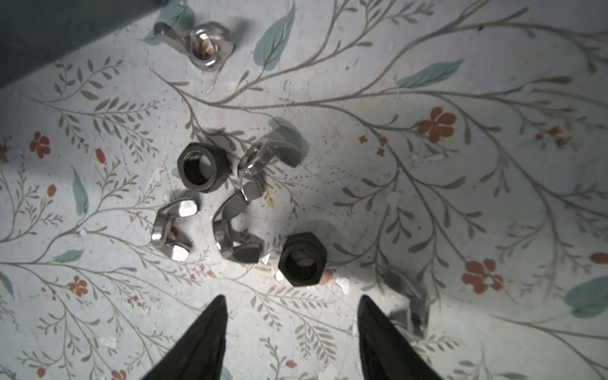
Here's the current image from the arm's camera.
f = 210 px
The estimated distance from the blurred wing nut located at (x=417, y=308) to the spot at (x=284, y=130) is 4.3 inches.
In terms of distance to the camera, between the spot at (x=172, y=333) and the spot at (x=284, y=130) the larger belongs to the spot at (x=172, y=333).
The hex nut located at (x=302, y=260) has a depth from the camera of 4.8 inches.
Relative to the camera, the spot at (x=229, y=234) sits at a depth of 4.5 inches.
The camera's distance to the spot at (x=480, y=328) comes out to 4.4 inches.
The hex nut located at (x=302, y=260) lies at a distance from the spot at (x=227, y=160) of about 2.7 inches.
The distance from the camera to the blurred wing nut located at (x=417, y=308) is 4.3 inches.
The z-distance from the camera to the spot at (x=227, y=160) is 4.8 inches.
